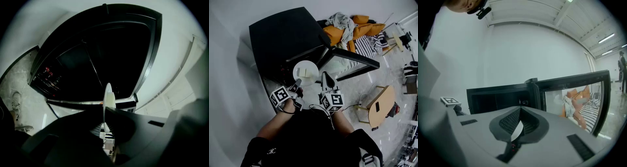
Between the spot at pixel (552, 85) and the spot at pixel (550, 50), the lens is nearest to the spot at pixel (552, 85).
The spot at pixel (479, 73) lies at a distance from the spot at pixel (551, 65) of about 121 centimeters.
Between the spot at pixel (501, 92) and the spot at pixel (479, 73), the one that lies farther from the camera is the spot at pixel (479, 73).
